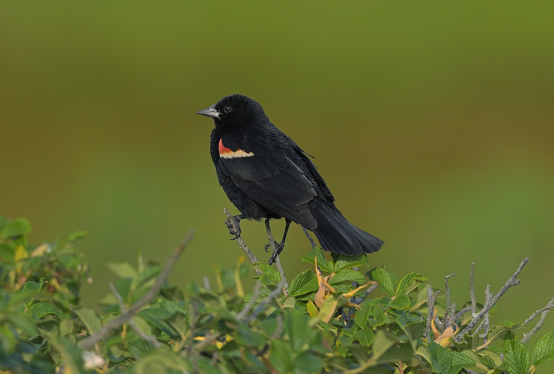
The distance from the camera to the red-winged blackbird near 276,179 comes out to 831 millimeters.
